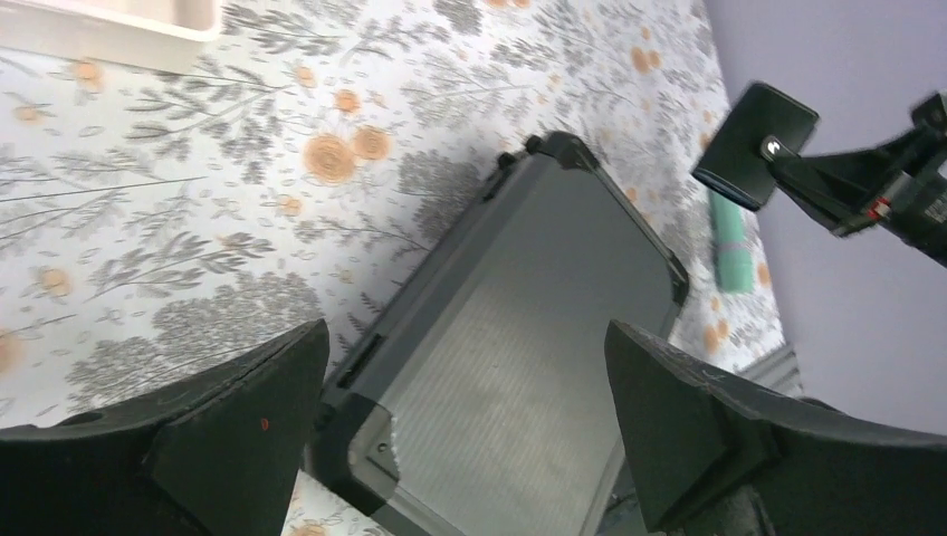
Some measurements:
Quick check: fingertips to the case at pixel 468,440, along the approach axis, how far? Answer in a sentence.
Along the tool axis, the case at pixel 468,440 sits beyond the tool tip by 3.1 cm.
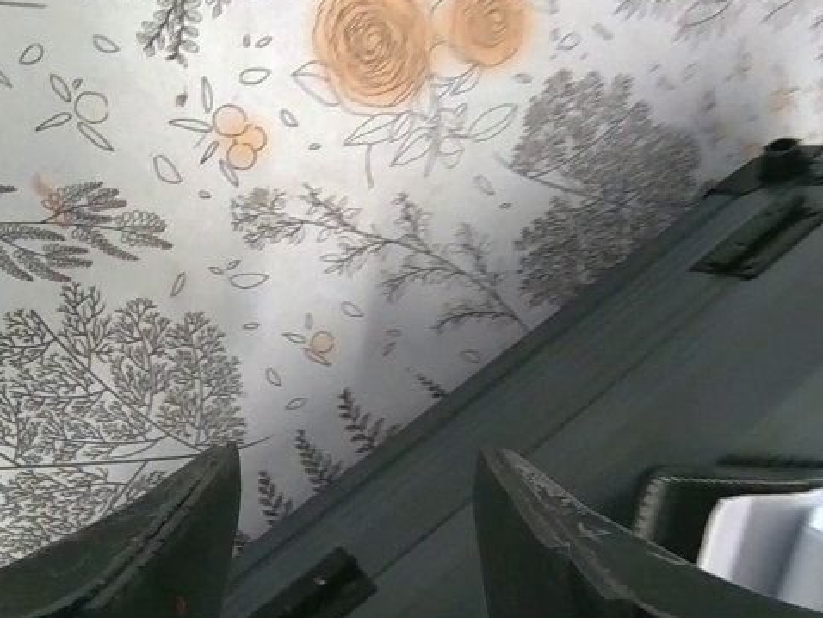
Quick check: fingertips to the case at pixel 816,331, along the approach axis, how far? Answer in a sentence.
Along the tool axis, the case at pixel 816,331 sits beyond the tool tip by 5.4 cm.
